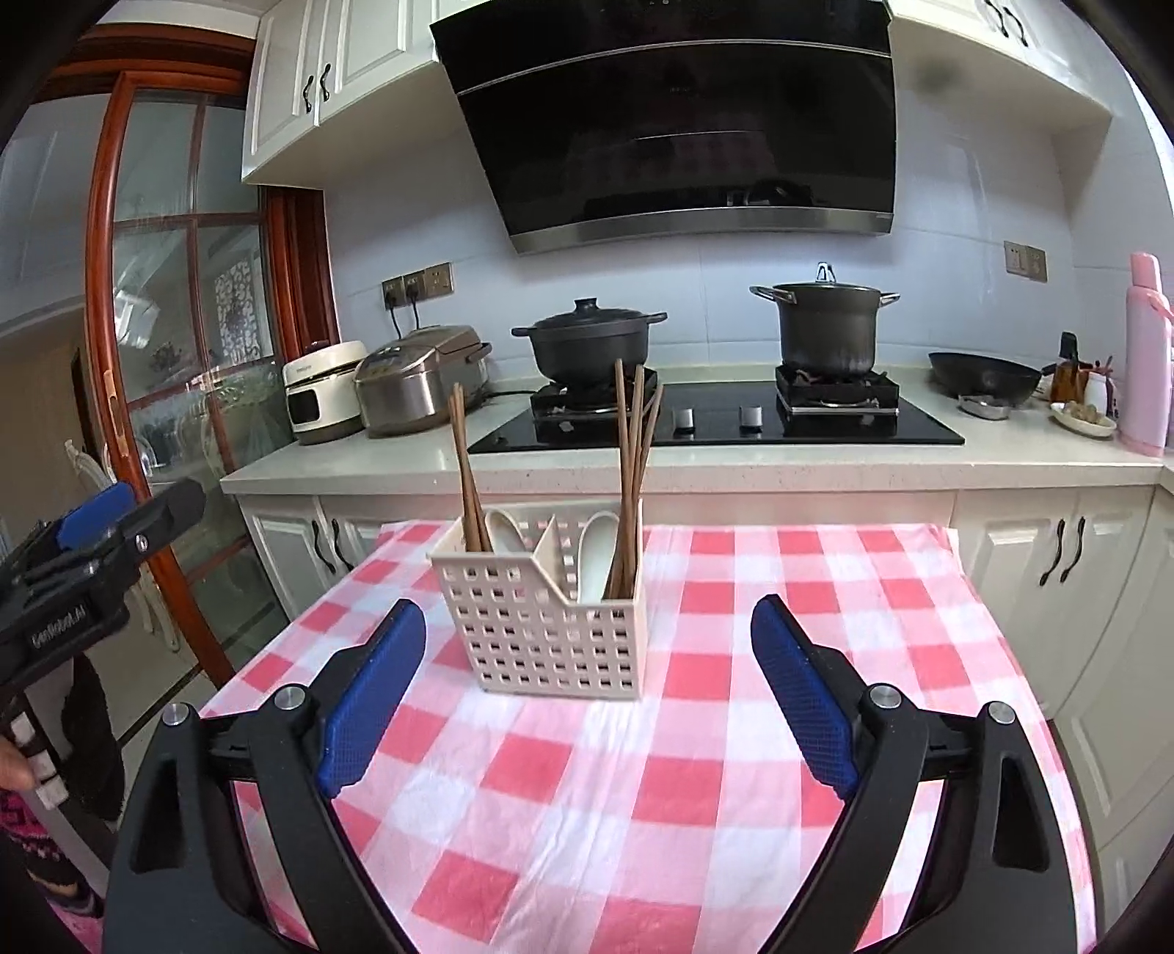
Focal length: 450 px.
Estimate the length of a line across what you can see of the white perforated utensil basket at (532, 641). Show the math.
Actual size ≈ 16.1 cm
Edges: (533, 504), (544, 695)
Size in pixels = √((544 − 533)² + (695 − 504)²) = 191 px
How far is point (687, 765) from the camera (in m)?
0.27
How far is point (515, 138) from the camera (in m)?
0.75
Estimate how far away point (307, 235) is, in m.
1.14
